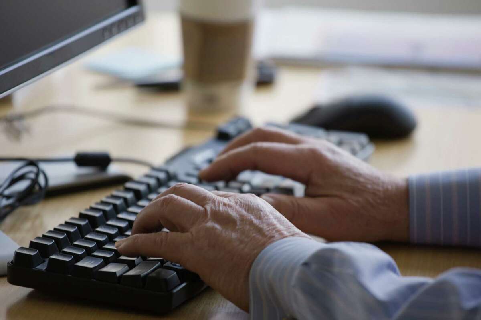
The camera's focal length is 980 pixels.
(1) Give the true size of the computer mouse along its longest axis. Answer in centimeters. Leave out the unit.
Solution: 12.5
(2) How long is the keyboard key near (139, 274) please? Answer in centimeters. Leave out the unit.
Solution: 2.9
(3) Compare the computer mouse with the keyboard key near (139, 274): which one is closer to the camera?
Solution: keyboard key
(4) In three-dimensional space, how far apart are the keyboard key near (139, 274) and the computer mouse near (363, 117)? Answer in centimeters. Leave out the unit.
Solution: 41.8
